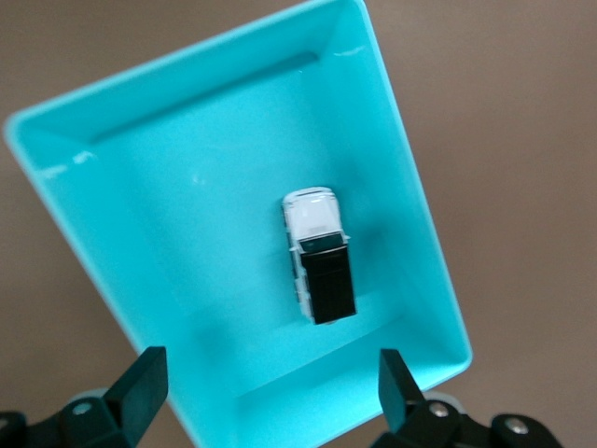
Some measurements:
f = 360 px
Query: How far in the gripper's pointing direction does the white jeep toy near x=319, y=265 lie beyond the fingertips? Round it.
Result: 0.17 m
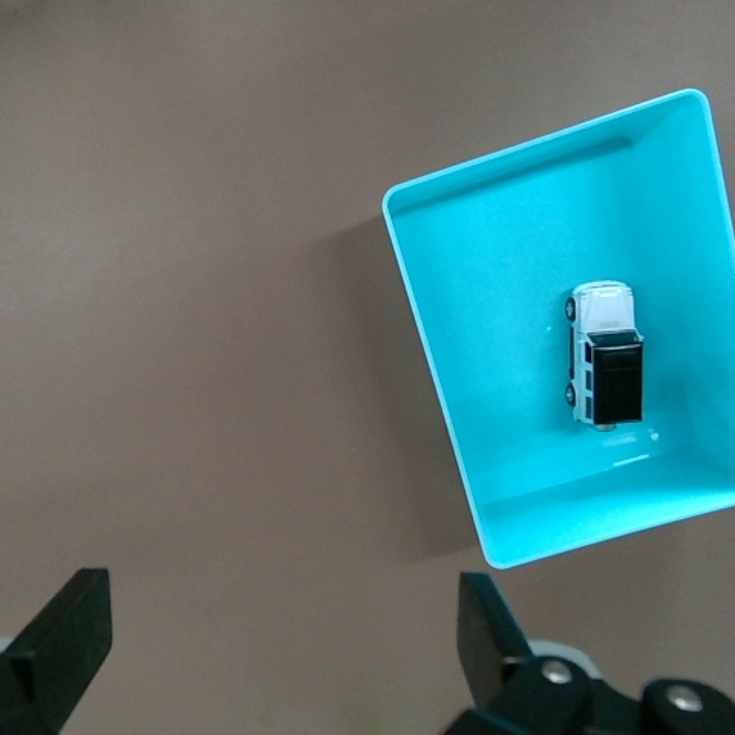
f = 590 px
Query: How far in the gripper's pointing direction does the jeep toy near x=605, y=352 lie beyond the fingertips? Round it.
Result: 0.35 m
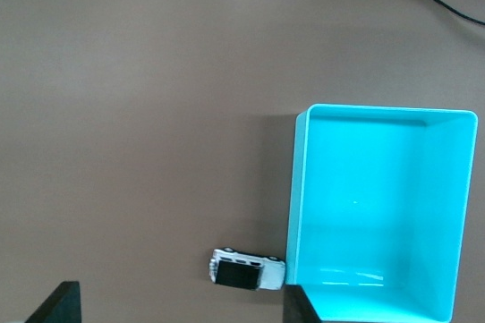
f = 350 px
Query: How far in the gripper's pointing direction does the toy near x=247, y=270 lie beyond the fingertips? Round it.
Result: 0.39 m
